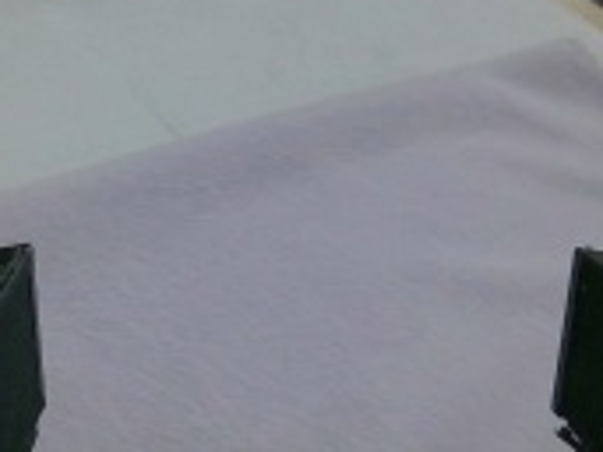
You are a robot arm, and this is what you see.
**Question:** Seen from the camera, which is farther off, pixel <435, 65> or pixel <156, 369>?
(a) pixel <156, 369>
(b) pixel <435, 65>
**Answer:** b

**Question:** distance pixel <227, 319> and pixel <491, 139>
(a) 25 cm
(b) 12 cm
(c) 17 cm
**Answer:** c

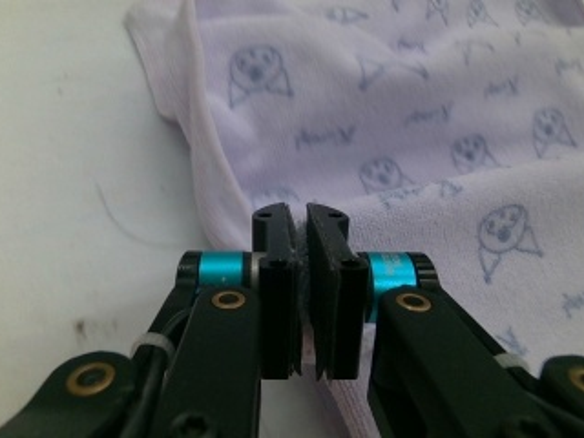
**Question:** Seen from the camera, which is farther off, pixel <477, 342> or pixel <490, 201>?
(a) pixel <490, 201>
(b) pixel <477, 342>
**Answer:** a

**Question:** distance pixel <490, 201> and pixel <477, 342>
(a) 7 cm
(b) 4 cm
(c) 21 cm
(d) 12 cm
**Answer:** d

